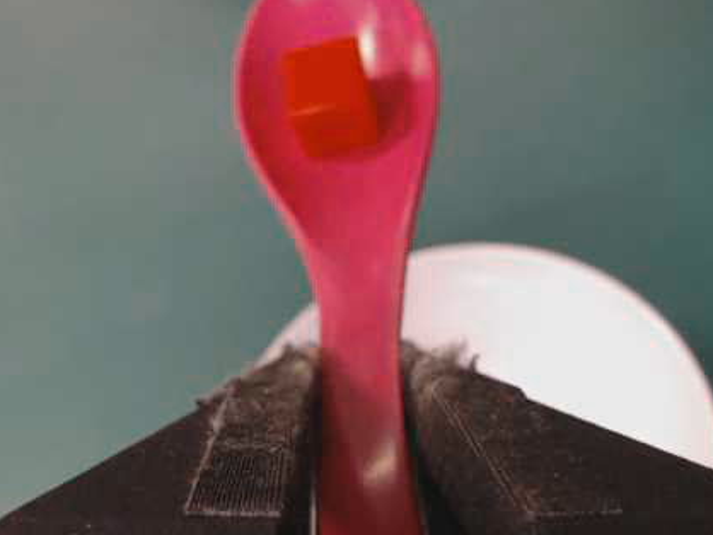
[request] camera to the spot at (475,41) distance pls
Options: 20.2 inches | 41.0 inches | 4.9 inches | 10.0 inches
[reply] 20.2 inches
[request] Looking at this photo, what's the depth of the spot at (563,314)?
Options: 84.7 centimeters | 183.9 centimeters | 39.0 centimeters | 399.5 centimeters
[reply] 39.0 centimeters
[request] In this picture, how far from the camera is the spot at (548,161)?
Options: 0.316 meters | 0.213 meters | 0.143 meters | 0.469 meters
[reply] 0.469 meters
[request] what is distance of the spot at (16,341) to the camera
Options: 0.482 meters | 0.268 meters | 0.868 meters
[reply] 0.482 meters
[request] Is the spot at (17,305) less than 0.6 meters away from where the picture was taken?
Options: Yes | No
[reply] Yes
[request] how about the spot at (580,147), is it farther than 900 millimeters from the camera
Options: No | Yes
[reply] No
